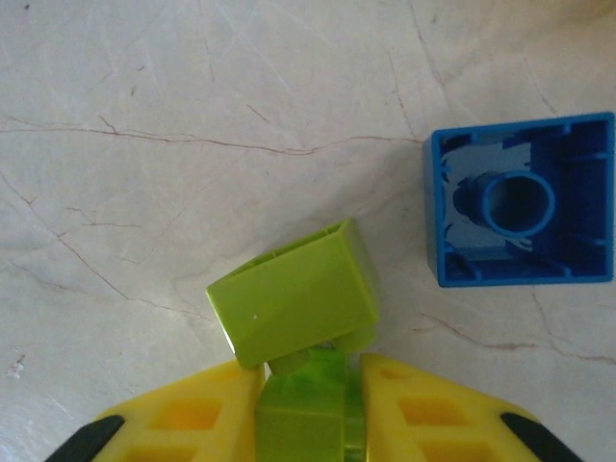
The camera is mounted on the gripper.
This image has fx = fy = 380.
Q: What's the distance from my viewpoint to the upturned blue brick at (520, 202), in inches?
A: Roughly 3.2 in.
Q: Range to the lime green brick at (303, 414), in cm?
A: Maybe 7.4 cm.
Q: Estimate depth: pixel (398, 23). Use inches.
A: Maybe 3.7 in.
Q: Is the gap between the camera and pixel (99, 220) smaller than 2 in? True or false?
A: False
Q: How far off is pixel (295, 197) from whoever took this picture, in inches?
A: 4.1 in, roughly.
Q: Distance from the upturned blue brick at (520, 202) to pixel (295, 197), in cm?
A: Around 5.4 cm, point to point.
